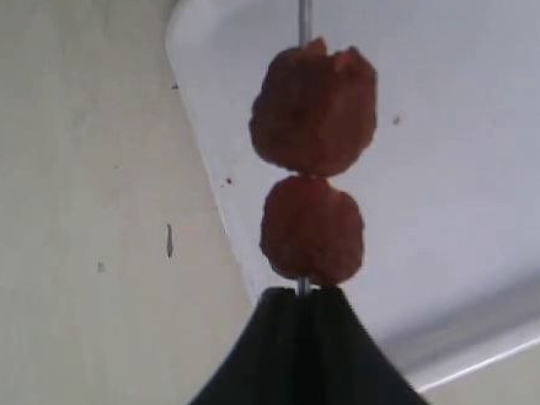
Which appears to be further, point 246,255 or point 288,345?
point 246,255

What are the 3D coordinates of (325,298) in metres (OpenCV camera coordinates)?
(0.010, 0.017, 0.110)

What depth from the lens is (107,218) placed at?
264 mm

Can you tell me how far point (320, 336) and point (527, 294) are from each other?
12.4 cm

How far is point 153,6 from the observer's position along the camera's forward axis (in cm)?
29.1

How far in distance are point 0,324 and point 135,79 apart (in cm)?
12.0

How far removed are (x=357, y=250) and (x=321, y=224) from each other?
10 millimetres

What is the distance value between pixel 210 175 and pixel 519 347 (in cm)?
13.2

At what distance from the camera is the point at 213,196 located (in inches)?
9.80

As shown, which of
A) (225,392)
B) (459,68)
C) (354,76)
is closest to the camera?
(225,392)

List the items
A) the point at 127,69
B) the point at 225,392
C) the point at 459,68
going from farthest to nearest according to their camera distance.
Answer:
the point at 127,69
the point at 459,68
the point at 225,392

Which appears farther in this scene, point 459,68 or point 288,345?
point 459,68

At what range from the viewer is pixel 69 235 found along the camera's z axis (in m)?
0.268

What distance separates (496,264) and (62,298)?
0.172 meters

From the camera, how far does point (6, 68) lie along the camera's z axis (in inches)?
12.33

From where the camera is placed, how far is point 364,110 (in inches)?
4.36

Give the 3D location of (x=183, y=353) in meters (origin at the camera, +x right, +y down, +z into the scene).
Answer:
(-0.032, 0.056, 0.233)

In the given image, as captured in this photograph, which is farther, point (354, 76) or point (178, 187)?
point (178, 187)

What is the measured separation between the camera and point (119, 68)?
0.287 metres

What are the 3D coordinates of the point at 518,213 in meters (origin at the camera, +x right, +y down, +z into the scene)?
(0.084, 0.004, 0.204)

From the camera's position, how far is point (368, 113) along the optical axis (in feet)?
0.369

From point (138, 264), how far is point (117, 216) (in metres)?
0.025

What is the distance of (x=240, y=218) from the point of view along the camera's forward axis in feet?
0.791
